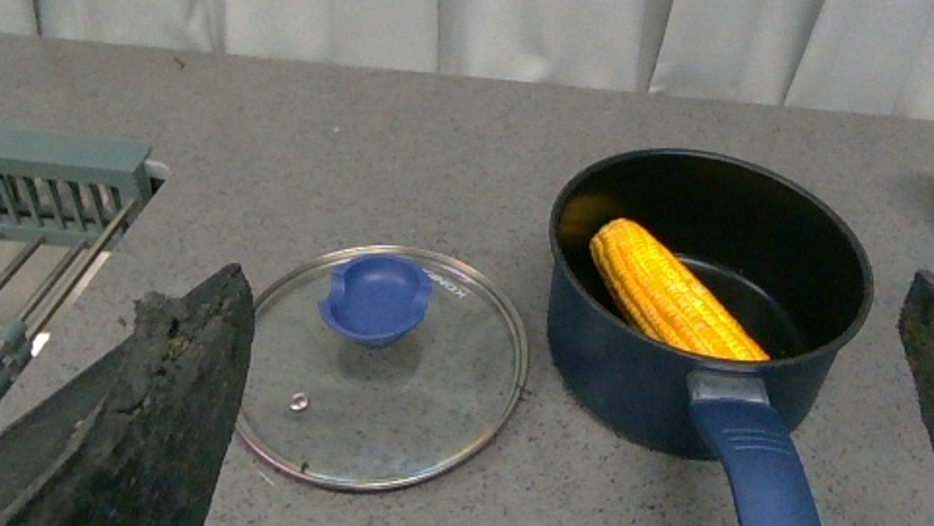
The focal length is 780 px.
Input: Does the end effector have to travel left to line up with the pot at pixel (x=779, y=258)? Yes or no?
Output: No
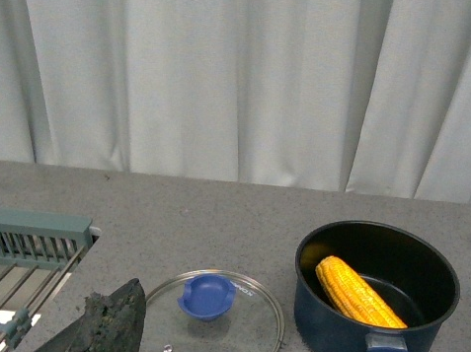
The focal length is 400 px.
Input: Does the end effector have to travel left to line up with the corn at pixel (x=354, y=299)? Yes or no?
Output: No
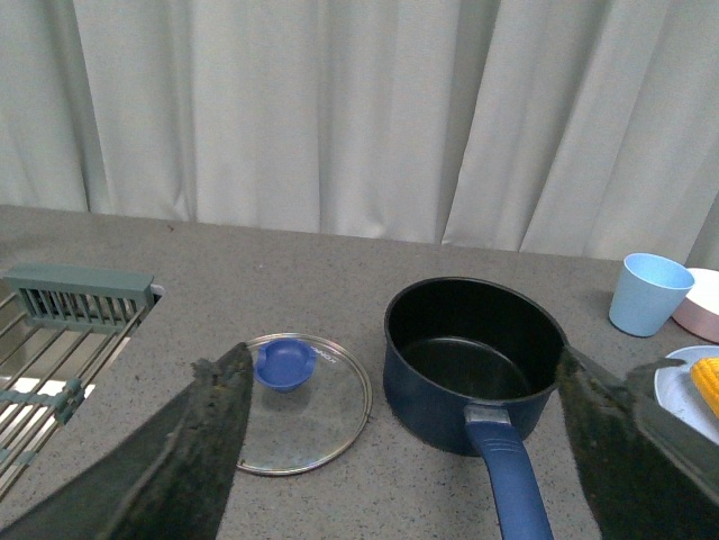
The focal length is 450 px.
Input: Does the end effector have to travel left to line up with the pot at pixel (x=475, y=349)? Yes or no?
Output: No
